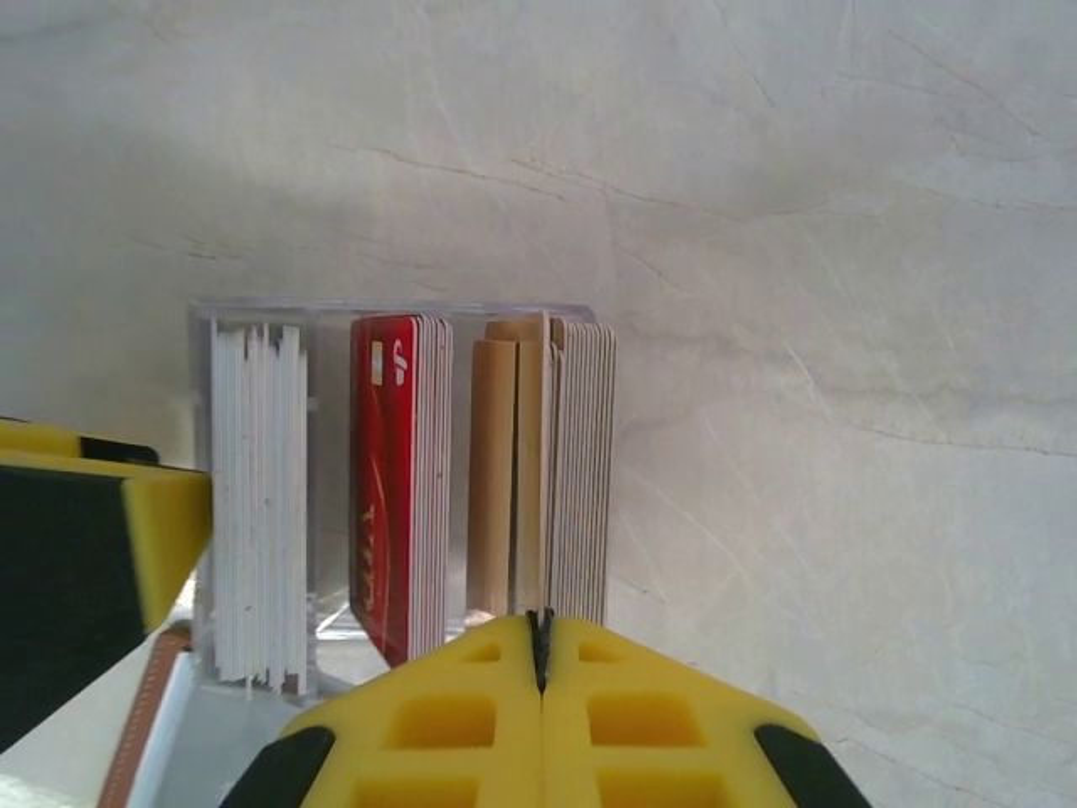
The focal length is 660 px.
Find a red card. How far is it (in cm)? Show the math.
Pixel: (382, 340)
Endpoints: (381, 652), (385, 317)
Apparent span = sqrt((385 - 381)**2 + (652 - 317)**2) = 335 px
True span ~ 8.1 cm
Depth = focal length * true span / apparent span = 660 * 8.1 / 335 = 16.0 cm
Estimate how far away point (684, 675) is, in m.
0.071
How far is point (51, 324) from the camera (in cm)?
20.9
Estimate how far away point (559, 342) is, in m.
0.121
